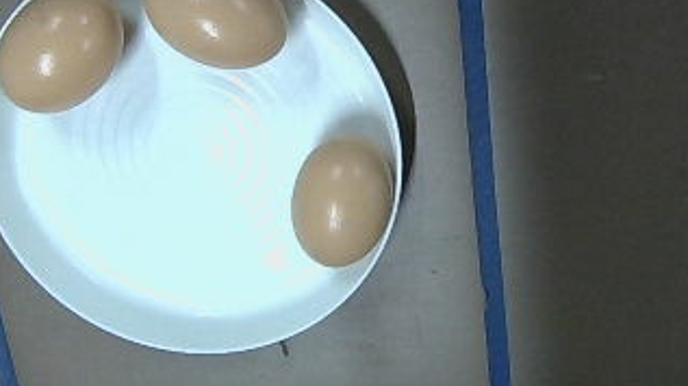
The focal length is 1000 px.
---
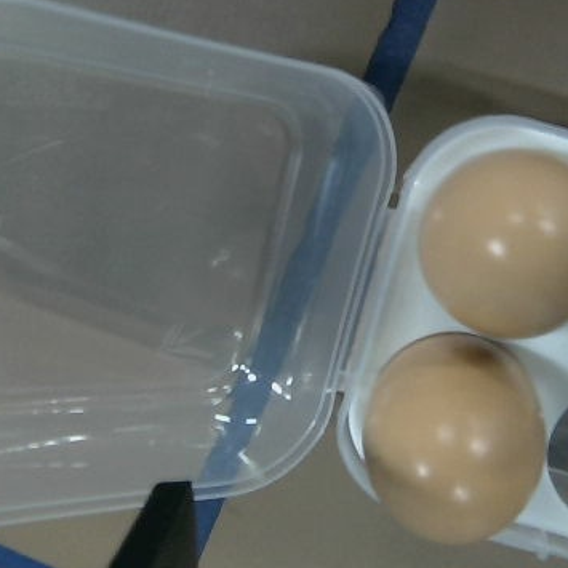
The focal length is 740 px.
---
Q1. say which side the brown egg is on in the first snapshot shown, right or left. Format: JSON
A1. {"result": "left"}

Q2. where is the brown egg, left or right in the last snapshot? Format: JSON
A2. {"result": "right"}

